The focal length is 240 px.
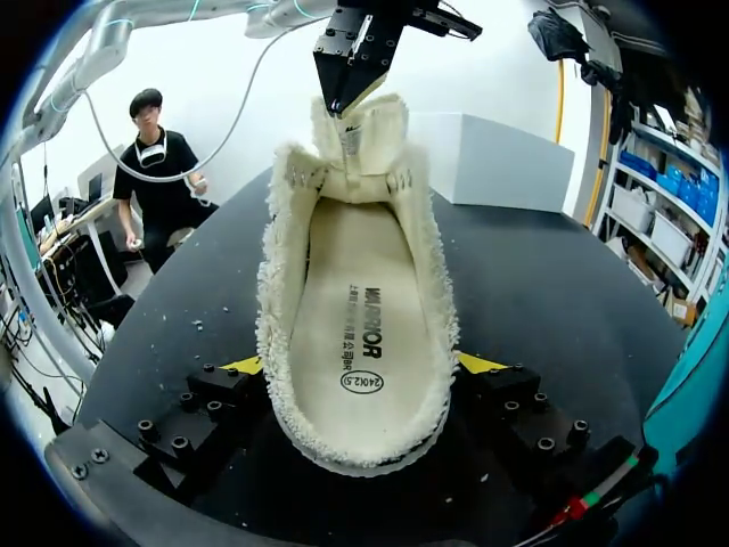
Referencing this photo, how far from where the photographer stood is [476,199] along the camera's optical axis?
13.66 inches

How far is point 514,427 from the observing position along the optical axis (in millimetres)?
48

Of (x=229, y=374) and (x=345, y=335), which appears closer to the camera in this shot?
(x=229, y=374)

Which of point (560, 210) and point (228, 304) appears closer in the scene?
point (228, 304)

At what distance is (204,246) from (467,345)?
0.27m

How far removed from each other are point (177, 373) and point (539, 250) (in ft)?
1.20

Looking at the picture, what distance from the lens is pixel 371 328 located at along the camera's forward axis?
11.1cm

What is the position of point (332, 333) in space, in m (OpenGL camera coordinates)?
(-0.016, -0.029, -0.109)

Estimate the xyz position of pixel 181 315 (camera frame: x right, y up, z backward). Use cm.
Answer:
(-14.3, -3.4, -14.3)

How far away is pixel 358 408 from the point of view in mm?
77

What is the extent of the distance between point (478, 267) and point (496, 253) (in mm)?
42

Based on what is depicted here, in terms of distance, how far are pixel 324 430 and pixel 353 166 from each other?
0.17m

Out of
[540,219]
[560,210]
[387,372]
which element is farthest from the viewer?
[560,210]

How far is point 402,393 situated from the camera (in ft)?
0.27

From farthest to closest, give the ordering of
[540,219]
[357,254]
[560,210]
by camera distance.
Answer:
[560,210] → [540,219] → [357,254]

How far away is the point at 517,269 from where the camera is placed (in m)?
0.20

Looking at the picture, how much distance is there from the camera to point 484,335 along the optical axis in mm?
141

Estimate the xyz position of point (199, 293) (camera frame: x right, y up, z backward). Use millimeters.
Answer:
(-138, -19, -164)

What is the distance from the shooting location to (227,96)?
3.559 feet

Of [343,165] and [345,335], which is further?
[343,165]

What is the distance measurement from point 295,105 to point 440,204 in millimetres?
1352

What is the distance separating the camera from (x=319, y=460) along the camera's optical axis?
0.06 meters

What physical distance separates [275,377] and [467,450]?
9.2cm
